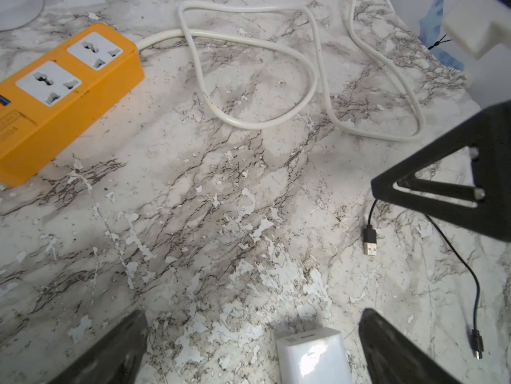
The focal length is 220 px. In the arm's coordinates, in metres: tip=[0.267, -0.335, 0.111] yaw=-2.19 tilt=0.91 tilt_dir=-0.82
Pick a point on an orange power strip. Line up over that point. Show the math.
Orange power strip: pixel (11, 130)
Spot straight below the gripper: (221, 308)
Error right in the image ≈ -0.165 m
Error up in the image ≈ 0.114 m
Image right, in the arm's axes = (cos(yaw), sin(yaw)) = (cos(-2.19), sin(-2.19)) = (-0.580, -0.814)
Image up, in the arm's axes = (-sin(yaw), cos(yaw)) = (0.814, -0.580)
Move = error right * image right + error up * image up = -0.165 * (-0.580, -0.814) + 0.114 * (0.814, -0.580) = (0.188, 0.068) m
Goal = tip + move = (0.267, -0.335) + (0.188, 0.068) = (0.455, -0.267) m
Length of the move = sqrt(0.188^2 + 0.068^2) = 0.200 m
Already lined up (within 0.02 m)? 0.200 >= 0.02, so no
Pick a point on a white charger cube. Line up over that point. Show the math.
White charger cube: pixel (311, 352)
Spot straight below the gripper: (221, 308)
Error right in the image ≈ 0.067 m
Error up in the image ≈ -0.028 m
Image right, in the arm's axes = (cos(yaw), sin(yaw)) = (cos(-2.19), sin(-2.19)) = (-0.580, -0.814)
Image up, in the arm's axes = (-sin(yaw), cos(yaw)) = (0.814, -0.580)
Move = error right * image right + error up * image up = 0.067 * (-0.580, -0.814) + (-0.028) * (0.814, -0.580) = (-0.062, -0.038) m
Goal = tip + move = (0.267, -0.335) + (-0.062, -0.038) = (0.205, -0.373) m
Length of the move = sqrt((-0.062)^2 + (-0.038)^2) = 0.073 m
Already lined up (within 0.02 m)? 0.073 >= 0.02, so no
